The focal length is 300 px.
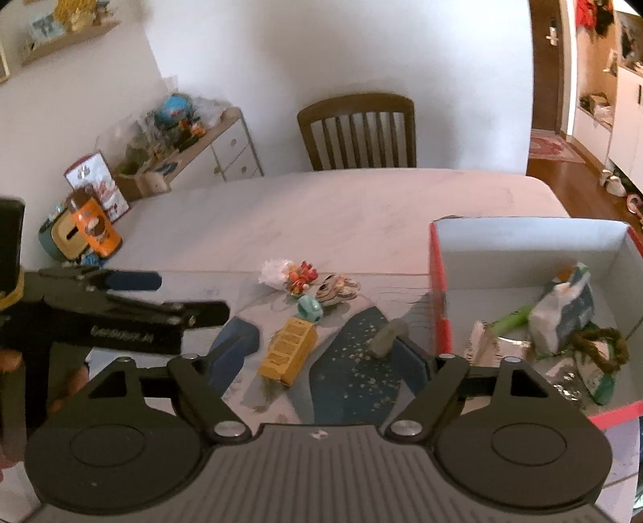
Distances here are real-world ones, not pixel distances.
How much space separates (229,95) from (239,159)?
0.31m

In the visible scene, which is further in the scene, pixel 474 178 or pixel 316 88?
pixel 316 88

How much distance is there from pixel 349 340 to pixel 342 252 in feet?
0.50

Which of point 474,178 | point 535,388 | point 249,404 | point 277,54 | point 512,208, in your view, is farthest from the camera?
point 277,54

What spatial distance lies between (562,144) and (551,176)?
2.533 ft

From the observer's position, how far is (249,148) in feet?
4.18

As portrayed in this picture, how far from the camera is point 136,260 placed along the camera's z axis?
1.896ft

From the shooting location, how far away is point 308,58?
3.162 feet

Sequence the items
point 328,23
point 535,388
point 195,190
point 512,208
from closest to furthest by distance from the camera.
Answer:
point 535,388 < point 512,208 < point 195,190 < point 328,23

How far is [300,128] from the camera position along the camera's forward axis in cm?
106.6

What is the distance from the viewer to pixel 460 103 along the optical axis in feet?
3.21

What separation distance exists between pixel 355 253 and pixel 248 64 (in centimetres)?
106.3

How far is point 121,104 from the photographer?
2.849 ft

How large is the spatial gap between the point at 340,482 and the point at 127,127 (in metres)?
1.27

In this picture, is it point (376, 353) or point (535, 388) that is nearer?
point (535, 388)

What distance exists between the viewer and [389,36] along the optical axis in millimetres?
843

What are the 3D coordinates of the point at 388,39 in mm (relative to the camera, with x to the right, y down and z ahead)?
(248, -856, 853)

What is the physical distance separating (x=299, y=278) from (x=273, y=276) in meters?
0.04

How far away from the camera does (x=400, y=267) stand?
0.40 m

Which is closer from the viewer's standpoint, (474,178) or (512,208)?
(512,208)

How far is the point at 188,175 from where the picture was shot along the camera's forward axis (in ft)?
2.92

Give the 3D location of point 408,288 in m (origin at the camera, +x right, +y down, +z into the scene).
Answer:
(0.112, 0.022, 0.376)

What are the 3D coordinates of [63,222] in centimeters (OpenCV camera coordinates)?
(-70.1, -13.3, 58.9)
